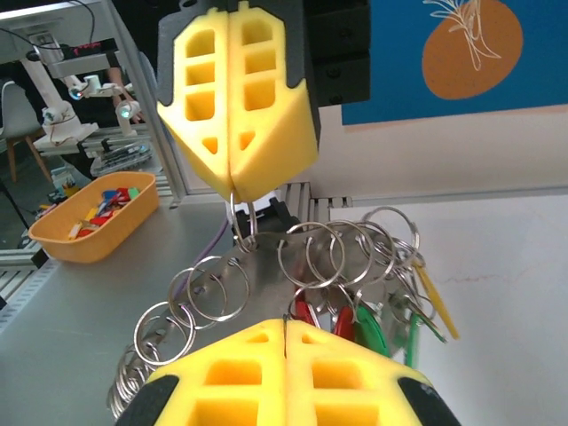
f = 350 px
Operator: Depth estimate for the point at (58, 92), please.
Robot: Judging by eye, the point at (58, 92) is 113.8 cm from the camera.
Operator: please estimate depth for the point at (518, 46)
Robot: The camera is separated from the point at (518, 46) by 58.4 cm.
Operator: Compute the norm of the vector from the point at (518, 46) to the point at (58, 92).
Robot: Measured point to point, the point at (518, 46) and the point at (58, 92) are 127.2 cm apart.
Operator: the point at (303, 216) further than 100 cm from cam
(yes/no)
Robot: No
Operator: Estimate the distance from the camera to the point at (210, 210).
Robot: Measured from the camera, the point at (210, 210) is 73.8 cm away.
Operator: 30 cm: is the point at (538, 67) farther than that from the camera? (yes/no)
Robot: Yes
Operator: I need to know which is nearer the camera, the point at (25, 145) or the point at (327, 30).
Robot: In the comparison between the point at (25, 145) and the point at (327, 30), the closer to the camera is the point at (327, 30).
Operator: Estimate the true distance between the point at (25, 145) and the point at (303, 216).
Robot: The vector from the point at (25, 145) to the point at (303, 216) has a length of 388.4 cm.
